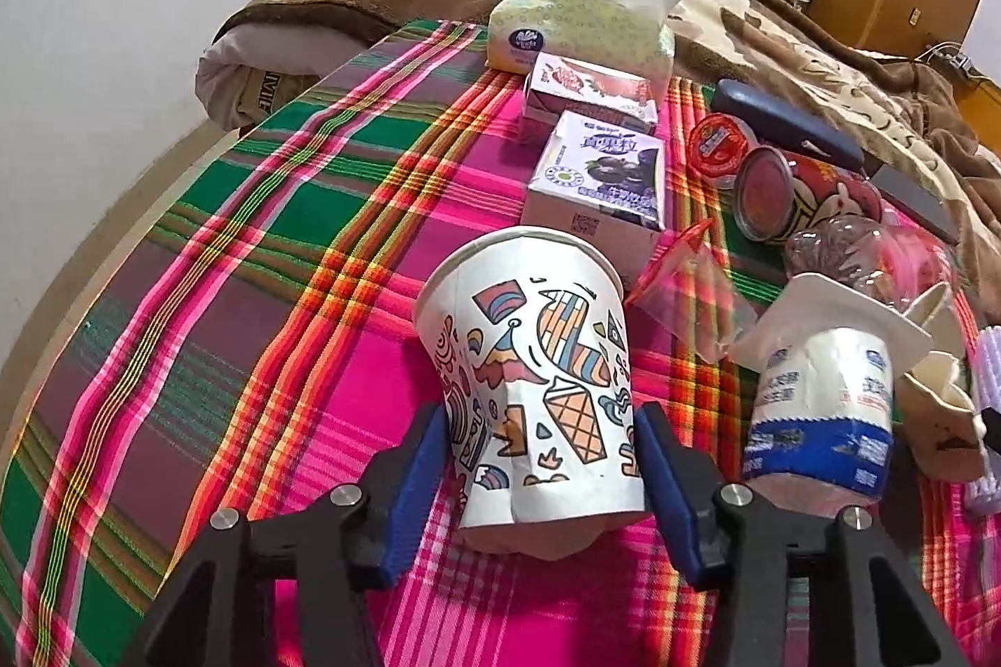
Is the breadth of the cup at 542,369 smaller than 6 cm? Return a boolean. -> True
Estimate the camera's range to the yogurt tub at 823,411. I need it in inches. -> 3.8 in or so.
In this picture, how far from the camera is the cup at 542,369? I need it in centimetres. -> Somewhere near 9.6 cm.
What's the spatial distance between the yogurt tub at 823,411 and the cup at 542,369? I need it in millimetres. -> Just about 77 mm.
